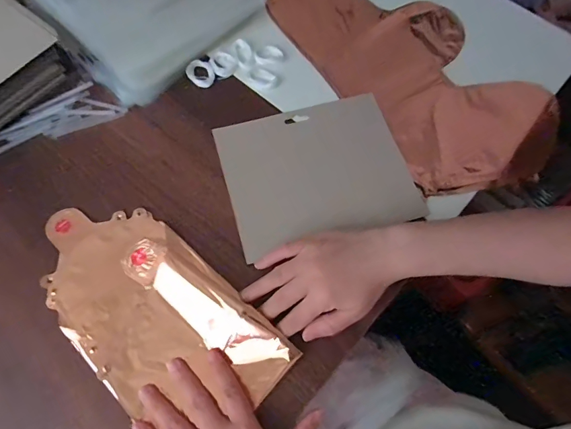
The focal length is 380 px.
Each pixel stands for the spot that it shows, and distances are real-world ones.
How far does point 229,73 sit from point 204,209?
0.580 ft

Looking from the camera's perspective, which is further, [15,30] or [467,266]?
[15,30]

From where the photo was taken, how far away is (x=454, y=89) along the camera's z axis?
468 millimetres

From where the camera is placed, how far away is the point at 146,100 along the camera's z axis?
1.472ft

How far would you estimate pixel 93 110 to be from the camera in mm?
440

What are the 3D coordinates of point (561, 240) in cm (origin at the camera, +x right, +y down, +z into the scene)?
(23.3, 2.2, 32.5)

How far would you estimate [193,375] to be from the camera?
329 mm

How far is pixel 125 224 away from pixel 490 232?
13.77 inches

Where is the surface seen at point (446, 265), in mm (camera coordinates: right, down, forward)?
(146, 46, 347)

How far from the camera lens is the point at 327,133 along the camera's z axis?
44.3 cm

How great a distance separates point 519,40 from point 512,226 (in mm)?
397

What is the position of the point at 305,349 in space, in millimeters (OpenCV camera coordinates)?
(18, 121, 339)

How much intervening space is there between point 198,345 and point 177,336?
0.070 ft

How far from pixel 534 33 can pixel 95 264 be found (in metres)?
0.653

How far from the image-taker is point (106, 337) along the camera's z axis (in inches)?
13.41

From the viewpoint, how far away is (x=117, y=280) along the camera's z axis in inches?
14.23

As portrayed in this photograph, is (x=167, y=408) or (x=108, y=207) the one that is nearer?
(x=167, y=408)

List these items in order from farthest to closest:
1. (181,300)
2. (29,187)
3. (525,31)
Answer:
1. (525,31)
2. (29,187)
3. (181,300)

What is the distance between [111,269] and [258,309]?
0.148 m

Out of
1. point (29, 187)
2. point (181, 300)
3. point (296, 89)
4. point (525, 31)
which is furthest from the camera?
point (525, 31)

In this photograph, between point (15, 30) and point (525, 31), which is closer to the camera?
point (15, 30)

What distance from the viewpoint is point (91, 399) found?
0.336 meters

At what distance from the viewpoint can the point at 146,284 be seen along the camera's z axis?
360 mm
